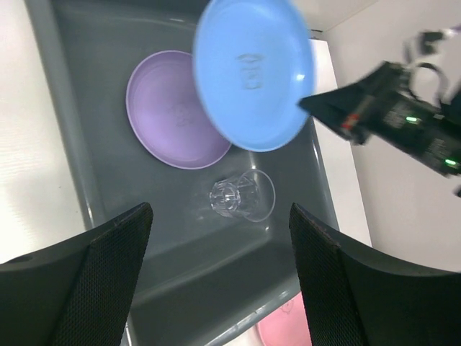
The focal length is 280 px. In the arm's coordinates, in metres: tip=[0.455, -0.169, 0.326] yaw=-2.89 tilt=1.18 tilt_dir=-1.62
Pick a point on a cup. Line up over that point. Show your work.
Cup: pixel (245, 194)
Going straight down, the gripper lands at: (98, 222)
Gap right in the image ≈ 0.260 m
Gap up in the image ≈ 0.060 m
Image right, in the arm's axes = (cos(yaw), sin(yaw)) = (cos(-2.89), sin(-2.89)) = (-0.969, -0.249)
Image up, in the arm's axes = (-sin(yaw), cos(yaw)) = (0.249, -0.969)
Move = gap right × image right + gap up × image up = 0.260 × (-0.969, -0.249) + 0.060 × (0.249, -0.969) = (-0.237, -0.123) m
Goal = tip + move = (0.455, -0.169) + (-0.237, -0.123) = (0.218, -0.292) m
Length of the move = √((-0.237)² + (-0.123)²) = 0.267 m
Lined up before the move (within 0.02 m)? 0.267 ≥ 0.02, so no
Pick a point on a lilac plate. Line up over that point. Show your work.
Lilac plate: pixel (170, 122)
Going straight down, the gripper lands at: (98, 222)
Gap right in the image ≈ 0.090 m
Gap up in the image ≈ 0.163 m
Image right, in the arm's axes = (cos(yaw), sin(yaw)) = (cos(-2.89), sin(-2.89)) = (-0.969, -0.249)
Image up, in the arm's axes = (-sin(yaw), cos(yaw)) = (0.249, -0.969)
Move = gap right × image right + gap up × image up = 0.090 × (-0.969, -0.249) + 0.163 × (0.249, -0.969) = (-0.047, -0.180) m
Goal = tip + move = (0.455, -0.169) + (-0.047, -0.180) = (0.408, -0.349) m
Length of the move = √((-0.047)² + (-0.180)²) = 0.186 m
Lined up before the move (within 0.02 m)? 0.186 ≥ 0.02, so no
